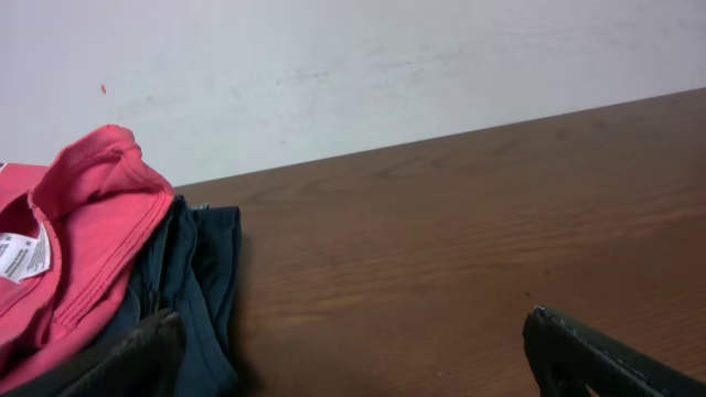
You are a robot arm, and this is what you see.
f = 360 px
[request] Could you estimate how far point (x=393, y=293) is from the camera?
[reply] 0.334 m
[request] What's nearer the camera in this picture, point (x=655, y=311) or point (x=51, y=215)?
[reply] point (x=51, y=215)
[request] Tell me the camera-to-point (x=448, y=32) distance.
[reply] 0.568 m
